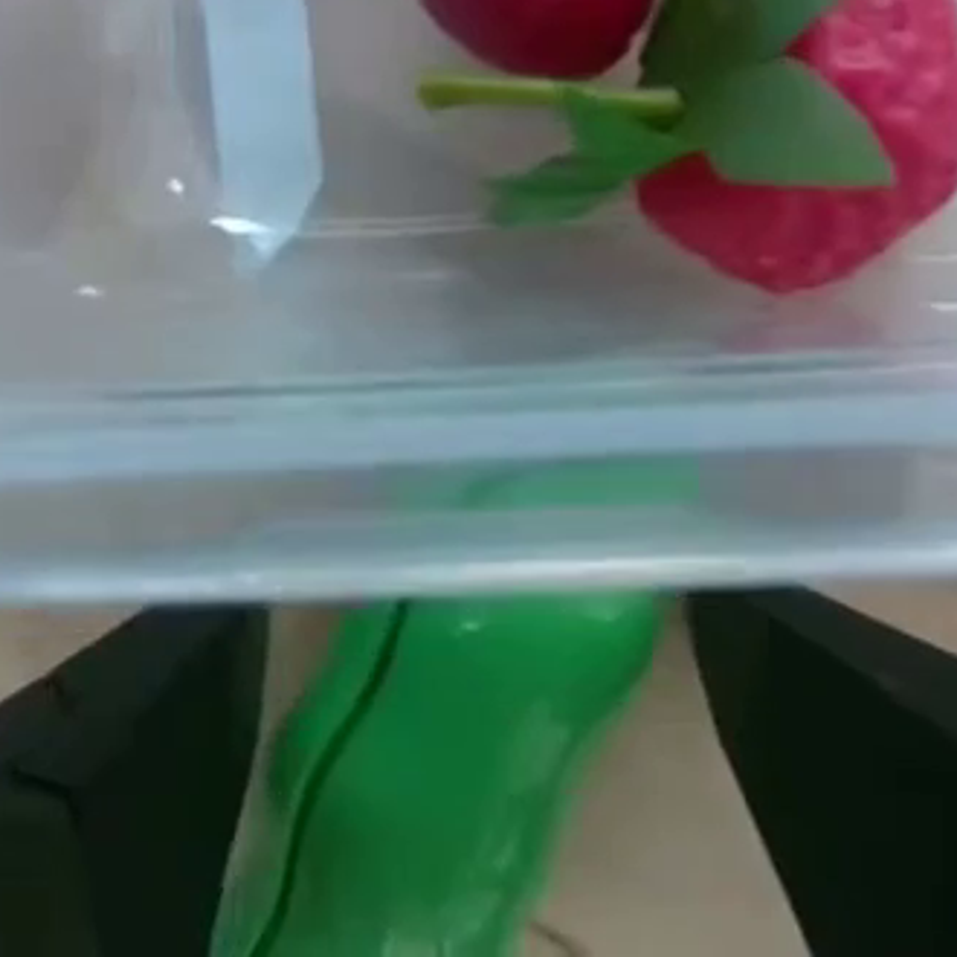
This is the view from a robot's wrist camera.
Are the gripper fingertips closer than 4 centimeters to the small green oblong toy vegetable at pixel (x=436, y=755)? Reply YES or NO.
YES.
